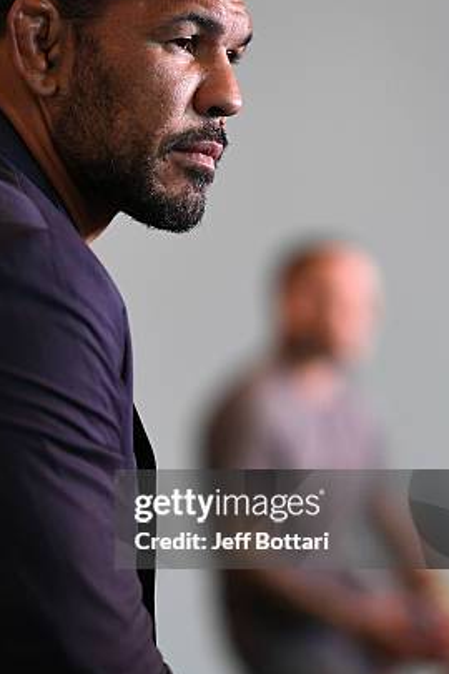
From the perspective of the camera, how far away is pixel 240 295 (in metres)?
8.66

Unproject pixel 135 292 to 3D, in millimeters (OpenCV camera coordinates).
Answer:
(-235, -119, 8797)

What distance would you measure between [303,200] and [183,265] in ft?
1.19

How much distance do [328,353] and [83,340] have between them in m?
5.20

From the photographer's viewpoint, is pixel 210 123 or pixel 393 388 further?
pixel 393 388

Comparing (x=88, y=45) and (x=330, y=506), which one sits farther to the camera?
(x=330, y=506)

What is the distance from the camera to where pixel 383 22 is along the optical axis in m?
8.75

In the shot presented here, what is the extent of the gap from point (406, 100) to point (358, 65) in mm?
180

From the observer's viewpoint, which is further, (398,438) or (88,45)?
(398,438)

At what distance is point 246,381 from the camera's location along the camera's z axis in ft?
22.6

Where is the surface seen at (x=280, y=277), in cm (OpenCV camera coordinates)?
(12, -13, 741)

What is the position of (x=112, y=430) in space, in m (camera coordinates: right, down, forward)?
(-0.07, 0.06, 2.04)

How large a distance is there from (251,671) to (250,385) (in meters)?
0.67

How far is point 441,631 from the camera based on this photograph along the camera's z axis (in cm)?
717

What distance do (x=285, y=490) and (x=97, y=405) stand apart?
3963 millimetres

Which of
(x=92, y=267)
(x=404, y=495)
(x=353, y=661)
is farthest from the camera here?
(x=404, y=495)

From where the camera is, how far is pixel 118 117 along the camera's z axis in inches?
90.7

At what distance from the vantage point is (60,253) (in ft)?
6.50

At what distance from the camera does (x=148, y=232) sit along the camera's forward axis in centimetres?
889

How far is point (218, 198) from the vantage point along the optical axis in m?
8.65

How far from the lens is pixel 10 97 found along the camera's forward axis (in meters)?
2.34

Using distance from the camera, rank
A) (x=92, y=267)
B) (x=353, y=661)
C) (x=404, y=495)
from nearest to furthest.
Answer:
(x=92, y=267)
(x=353, y=661)
(x=404, y=495)

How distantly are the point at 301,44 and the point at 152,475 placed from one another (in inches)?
261
